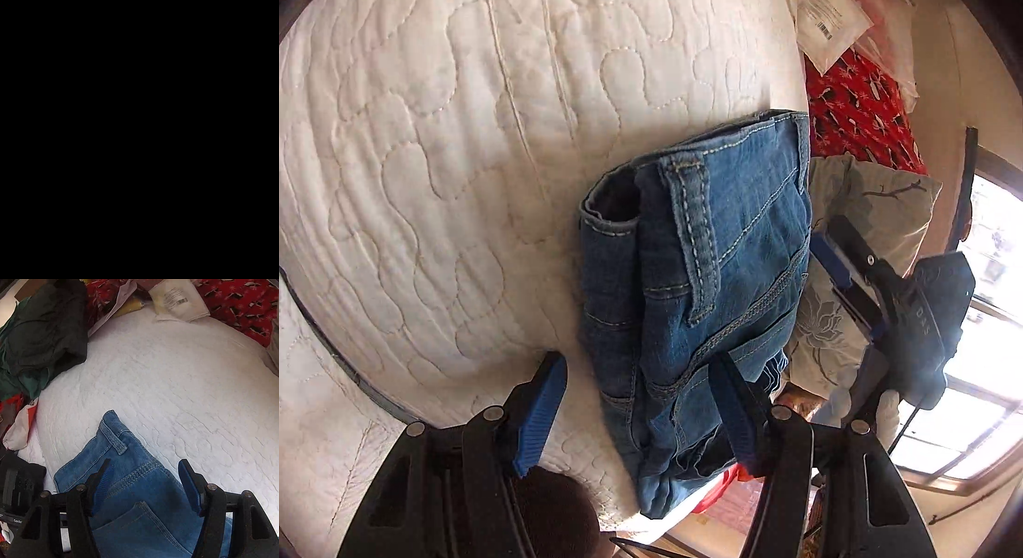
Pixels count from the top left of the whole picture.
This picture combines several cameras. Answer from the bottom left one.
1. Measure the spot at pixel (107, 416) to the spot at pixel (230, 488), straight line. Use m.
0.185 m
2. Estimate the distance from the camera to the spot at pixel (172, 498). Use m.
0.107 m
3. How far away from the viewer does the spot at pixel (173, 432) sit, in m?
0.168 m
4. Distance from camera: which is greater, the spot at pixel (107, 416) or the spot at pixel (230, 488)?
the spot at pixel (107, 416)
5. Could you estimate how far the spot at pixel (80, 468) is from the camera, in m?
0.171 m
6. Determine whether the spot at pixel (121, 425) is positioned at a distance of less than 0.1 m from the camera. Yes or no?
no
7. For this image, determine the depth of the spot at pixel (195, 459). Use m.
0.146 m
